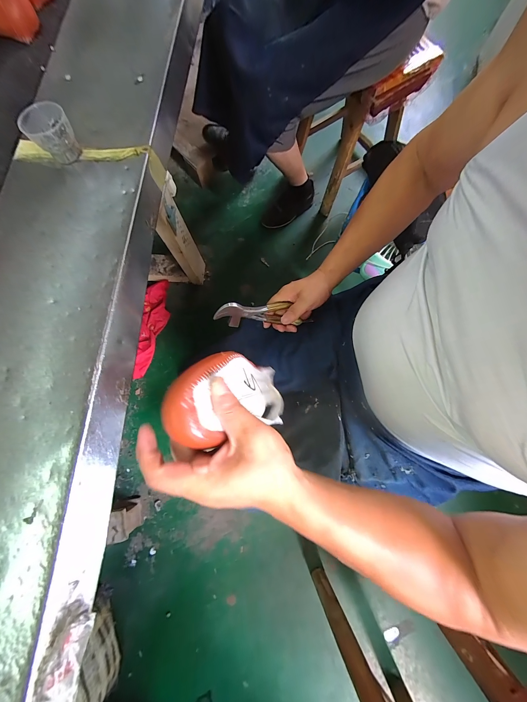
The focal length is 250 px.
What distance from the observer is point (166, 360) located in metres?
1.042

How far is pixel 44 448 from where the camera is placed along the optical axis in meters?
0.306

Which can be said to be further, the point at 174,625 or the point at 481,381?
the point at 174,625

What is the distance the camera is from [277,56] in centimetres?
66.6

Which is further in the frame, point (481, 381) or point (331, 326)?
point (331, 326)

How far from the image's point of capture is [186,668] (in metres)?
0.833

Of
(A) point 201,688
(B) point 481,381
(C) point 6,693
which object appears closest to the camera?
(B) point 481,381

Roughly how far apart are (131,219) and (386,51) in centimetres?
85.9

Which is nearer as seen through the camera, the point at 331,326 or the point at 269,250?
the point at 331,326

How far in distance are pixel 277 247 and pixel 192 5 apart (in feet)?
2.267

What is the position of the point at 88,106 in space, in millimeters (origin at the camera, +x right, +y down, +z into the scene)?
(-343, -479, 486)

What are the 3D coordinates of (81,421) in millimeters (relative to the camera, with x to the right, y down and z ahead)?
(-228, 88, 311)

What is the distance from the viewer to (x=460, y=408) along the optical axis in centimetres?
23.3

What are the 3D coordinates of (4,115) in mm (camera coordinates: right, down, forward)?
(-497, -453, 476)

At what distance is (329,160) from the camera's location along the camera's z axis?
1.243m

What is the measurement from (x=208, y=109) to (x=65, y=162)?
0.697 meters

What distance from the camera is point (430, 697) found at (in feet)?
2.582

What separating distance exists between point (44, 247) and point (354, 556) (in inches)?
21.41

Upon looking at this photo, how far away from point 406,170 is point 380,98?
2.097 feet

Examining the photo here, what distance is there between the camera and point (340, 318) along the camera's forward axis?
46.0 cm

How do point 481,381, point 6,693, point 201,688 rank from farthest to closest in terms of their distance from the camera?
point 201,688
point 6,693
point 481,381

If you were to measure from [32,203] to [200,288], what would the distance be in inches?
28.33

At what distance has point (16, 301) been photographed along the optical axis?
34.9 cm
